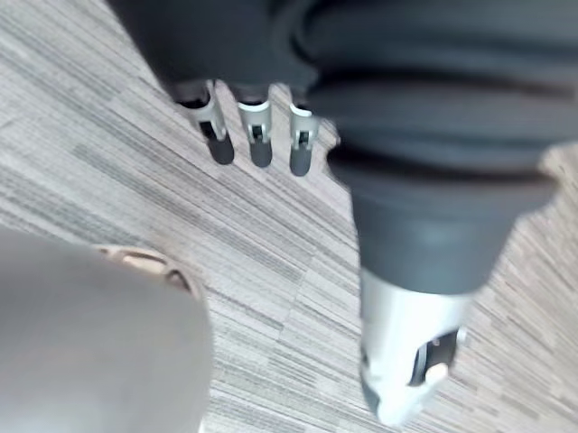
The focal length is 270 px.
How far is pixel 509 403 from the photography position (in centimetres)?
90.5

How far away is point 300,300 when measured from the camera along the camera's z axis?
0.585 metres

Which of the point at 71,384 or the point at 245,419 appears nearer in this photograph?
the point at 71,384

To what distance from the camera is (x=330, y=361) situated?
0.611 m

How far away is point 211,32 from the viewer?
63 mm

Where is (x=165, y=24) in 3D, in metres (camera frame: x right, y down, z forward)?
(-0.031, -0.047, 0.064)

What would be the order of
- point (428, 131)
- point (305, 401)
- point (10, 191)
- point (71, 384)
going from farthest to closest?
1. point (305, 401)
2. point (10, 191)
3. point (71, 384)
4. point (428, 131)

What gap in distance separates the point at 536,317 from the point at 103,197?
145.4cm

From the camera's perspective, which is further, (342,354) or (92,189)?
(342,354)

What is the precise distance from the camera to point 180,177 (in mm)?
489

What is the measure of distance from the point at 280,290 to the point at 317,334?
0.444ft

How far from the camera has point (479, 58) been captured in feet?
0.155

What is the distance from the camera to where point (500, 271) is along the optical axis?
38.82 inches

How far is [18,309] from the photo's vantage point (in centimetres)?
10.8

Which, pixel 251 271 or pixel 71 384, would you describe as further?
pixel 251 271

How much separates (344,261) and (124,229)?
45.7 centimetres

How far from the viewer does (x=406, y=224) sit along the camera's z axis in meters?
0.065

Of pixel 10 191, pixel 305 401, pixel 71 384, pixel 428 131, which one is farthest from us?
pixel 305 401

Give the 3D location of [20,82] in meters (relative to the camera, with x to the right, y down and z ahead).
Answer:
(-0.415, -0.215, 0.403)

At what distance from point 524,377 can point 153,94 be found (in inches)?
55.29

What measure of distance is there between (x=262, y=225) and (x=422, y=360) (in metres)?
0.458

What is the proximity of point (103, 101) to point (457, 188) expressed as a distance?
0.559 m

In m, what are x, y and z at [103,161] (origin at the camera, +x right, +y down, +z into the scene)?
(-0.309, -0.102, 0.439)
